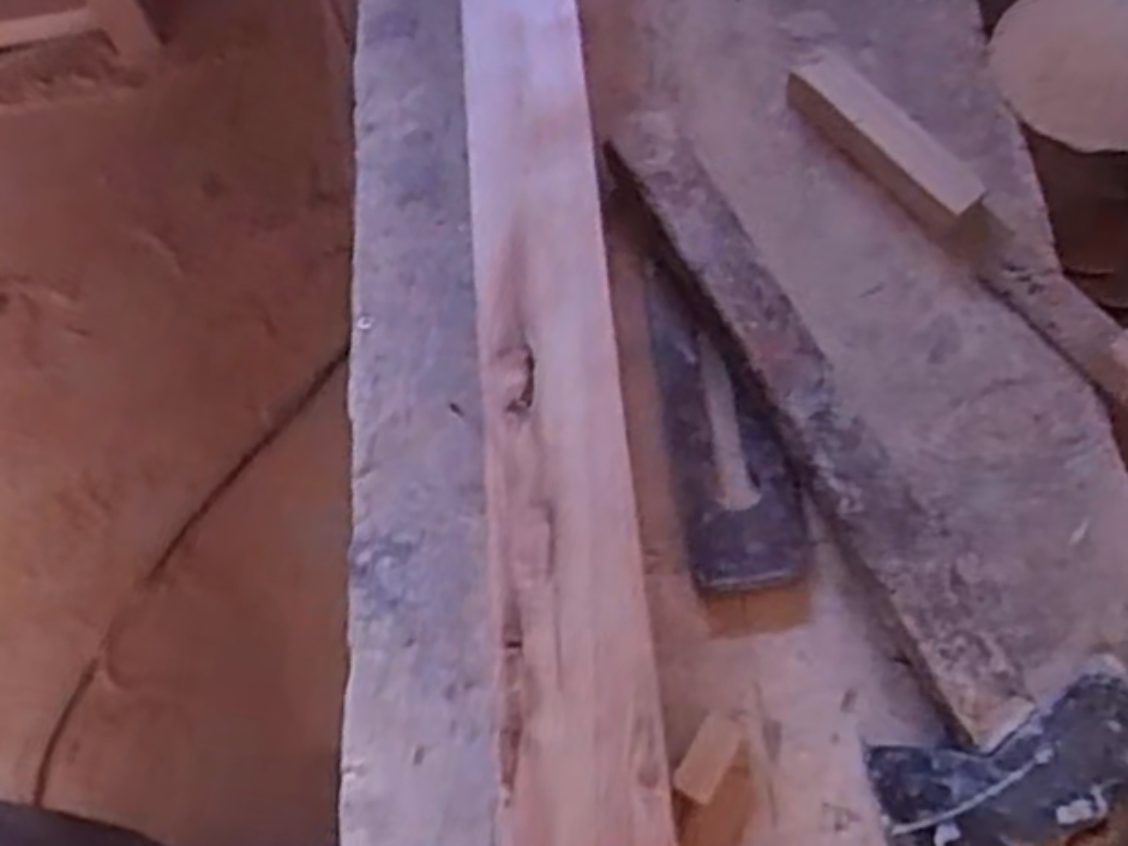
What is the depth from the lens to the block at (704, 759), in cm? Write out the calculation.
Edge pixels: (732, 717), (686, 800)
Physical span across the line of sight ≈ 3.2 cm
Span in the image = √((732 − 686)² + (800 − 717)²) = 95 px
Focal length ≈ 1170 px
Depth = focal length × physical span ÷ span in the image = 1170 × 3.2 ÷ 95 = 39.4 cm
